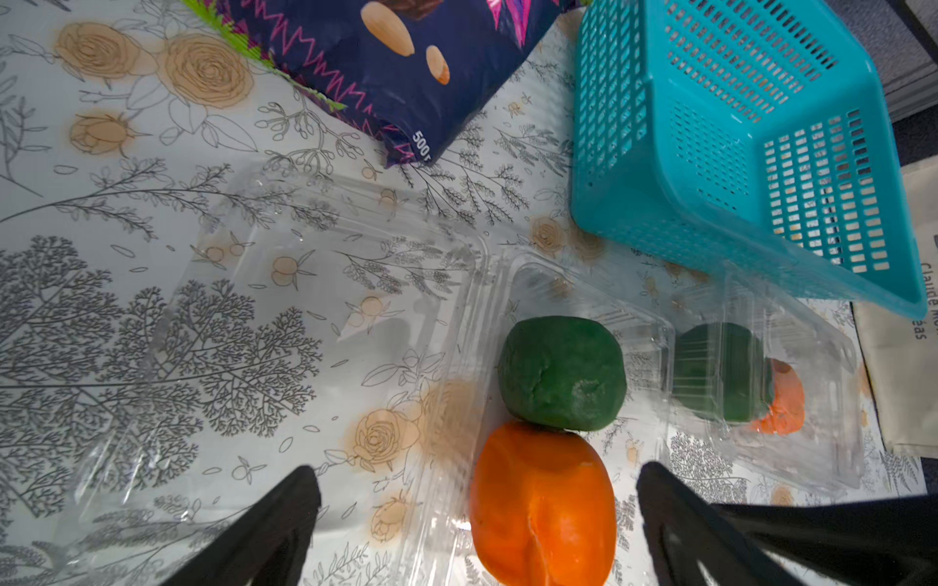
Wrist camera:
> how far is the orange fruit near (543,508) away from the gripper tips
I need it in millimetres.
about 68 millimetres
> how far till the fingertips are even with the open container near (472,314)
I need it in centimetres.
about 12 centimetres
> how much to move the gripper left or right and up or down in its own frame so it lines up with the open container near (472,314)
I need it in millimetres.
1 millimetre to the left / 22 millimetres down
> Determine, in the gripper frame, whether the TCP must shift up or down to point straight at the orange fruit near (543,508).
down
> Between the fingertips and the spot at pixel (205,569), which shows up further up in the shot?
the fingertips
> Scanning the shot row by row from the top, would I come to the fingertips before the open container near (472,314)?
no
